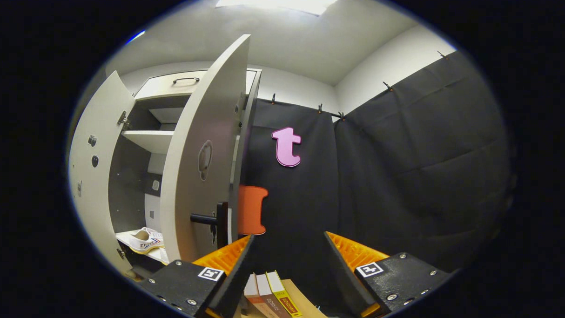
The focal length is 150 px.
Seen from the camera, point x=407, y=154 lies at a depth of 508 millimeters.
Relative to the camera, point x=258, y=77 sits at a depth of 462 millimeters.
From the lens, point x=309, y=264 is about 655 millimeters away.
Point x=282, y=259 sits 652 millimeters from the camera.
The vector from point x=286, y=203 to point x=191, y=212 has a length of 721 millimeters.
